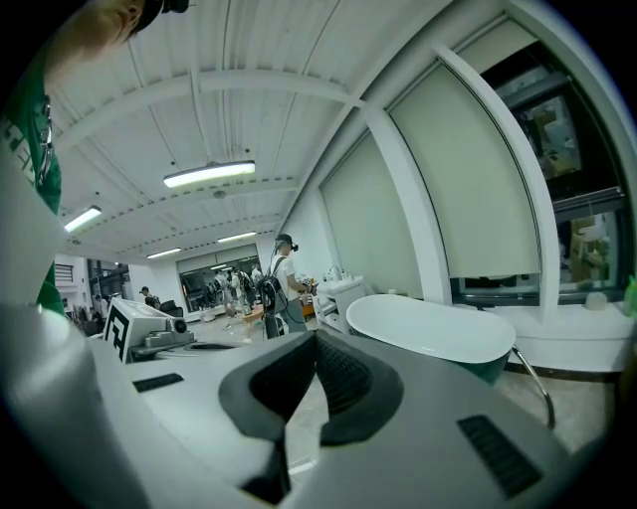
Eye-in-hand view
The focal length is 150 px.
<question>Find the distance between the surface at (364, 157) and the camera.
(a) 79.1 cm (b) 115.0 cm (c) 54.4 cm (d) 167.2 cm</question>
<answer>(d) 167.2 cm</answer>
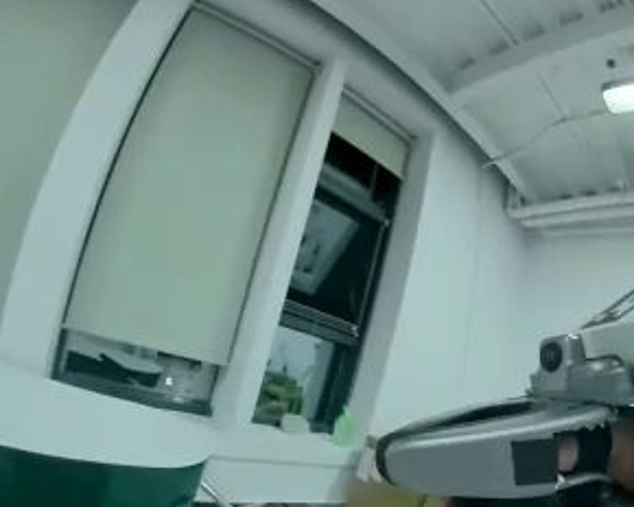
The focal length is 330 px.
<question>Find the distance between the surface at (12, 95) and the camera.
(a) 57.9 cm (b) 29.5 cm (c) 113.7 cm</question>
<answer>(c) 113.7 cm</answer>
